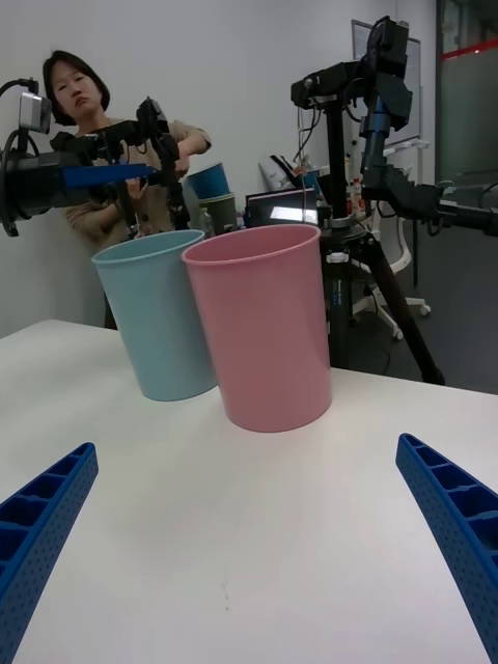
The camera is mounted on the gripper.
- the pink bin at (261, 312) longest dimension (centimetres): 26.7
- the pink bin at (261, 312) breadth (centimetres): 14.0
- distance camera to the light blue bin at (149, 292) (centimetres): 52.8
- camera range to the pink bin at (261, 312) (centimetres): 42.8
